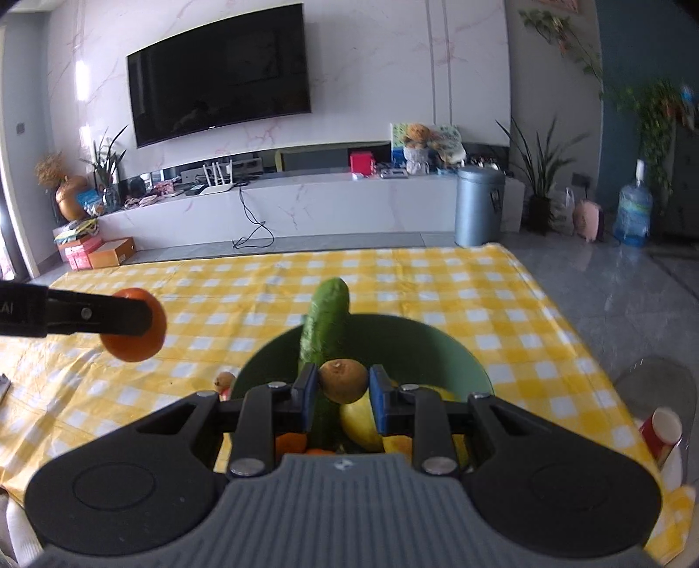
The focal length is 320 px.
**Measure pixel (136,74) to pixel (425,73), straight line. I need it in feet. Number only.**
6.0

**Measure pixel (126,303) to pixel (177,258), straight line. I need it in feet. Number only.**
6.1

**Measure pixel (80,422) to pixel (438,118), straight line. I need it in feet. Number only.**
6.7

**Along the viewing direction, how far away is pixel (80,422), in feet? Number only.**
0.9

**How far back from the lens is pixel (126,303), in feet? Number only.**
0.4

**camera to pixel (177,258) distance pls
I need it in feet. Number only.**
5.8

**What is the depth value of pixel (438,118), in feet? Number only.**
5.5

